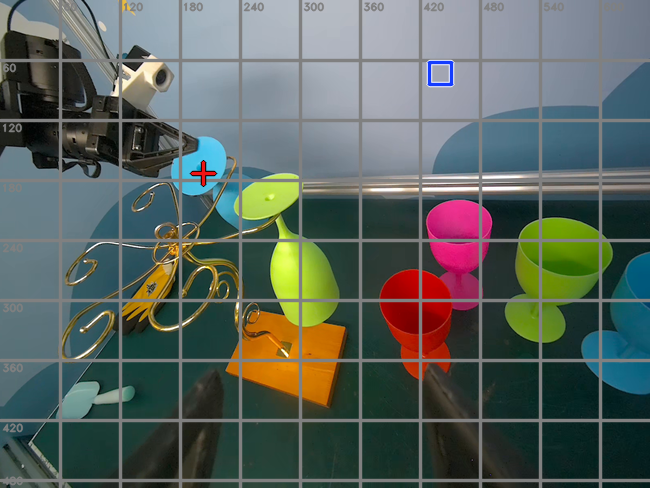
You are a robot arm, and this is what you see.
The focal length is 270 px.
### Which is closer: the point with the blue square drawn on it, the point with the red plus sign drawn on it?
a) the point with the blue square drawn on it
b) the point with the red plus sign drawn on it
b) the point with the red plus sign drawn on it

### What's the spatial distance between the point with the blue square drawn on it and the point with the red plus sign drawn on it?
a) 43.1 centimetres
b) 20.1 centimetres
a) 43.1 centimetres

